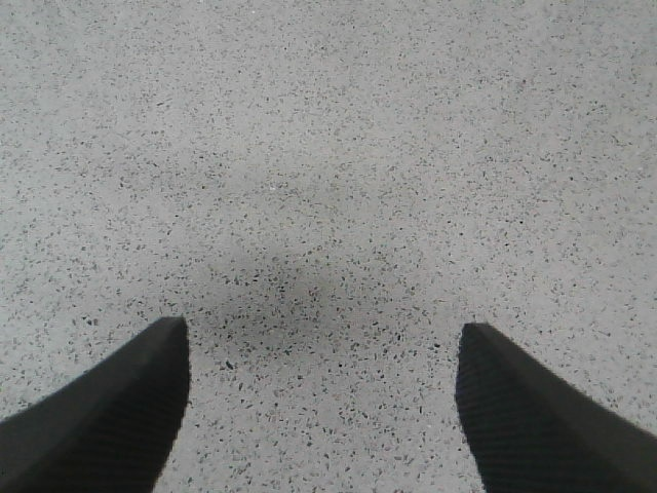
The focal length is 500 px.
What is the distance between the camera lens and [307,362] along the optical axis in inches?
11.35

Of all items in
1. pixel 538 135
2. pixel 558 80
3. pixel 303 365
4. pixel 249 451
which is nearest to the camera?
pixel 249 451

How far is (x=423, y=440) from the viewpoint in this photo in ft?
0.889

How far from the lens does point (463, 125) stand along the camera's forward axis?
366mm

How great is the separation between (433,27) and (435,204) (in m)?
0.165

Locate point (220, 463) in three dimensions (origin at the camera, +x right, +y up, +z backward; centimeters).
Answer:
(-5.4, -11.9, -26.4)

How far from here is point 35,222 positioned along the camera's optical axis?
0.325 meters

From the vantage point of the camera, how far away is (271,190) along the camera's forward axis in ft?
1.113

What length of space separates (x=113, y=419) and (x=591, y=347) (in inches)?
11.29

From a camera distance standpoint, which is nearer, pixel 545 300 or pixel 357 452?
pixel 357 452

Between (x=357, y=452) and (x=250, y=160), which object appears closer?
(x=357, y=452)

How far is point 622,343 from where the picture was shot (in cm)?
29.7

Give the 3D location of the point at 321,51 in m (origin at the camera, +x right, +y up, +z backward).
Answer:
(-0.003, 0.143, -0.397)

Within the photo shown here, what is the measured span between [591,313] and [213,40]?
0.332 meters

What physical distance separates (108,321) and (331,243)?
0.140 meters

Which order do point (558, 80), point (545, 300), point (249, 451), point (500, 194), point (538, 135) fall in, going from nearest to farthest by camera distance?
point (249, 451) < point (545, 300) < point (500, 194) < point (538, 135) < point (558, 80)

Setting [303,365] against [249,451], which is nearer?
[249,451]

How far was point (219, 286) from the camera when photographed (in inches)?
12.14

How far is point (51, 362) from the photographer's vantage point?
0.939ft

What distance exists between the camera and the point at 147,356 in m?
0.094

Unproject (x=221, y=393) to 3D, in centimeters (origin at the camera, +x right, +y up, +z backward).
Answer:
(-5.7, -8.8, -28.0)

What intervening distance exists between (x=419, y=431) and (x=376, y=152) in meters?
0.183

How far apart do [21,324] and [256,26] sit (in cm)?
27.4
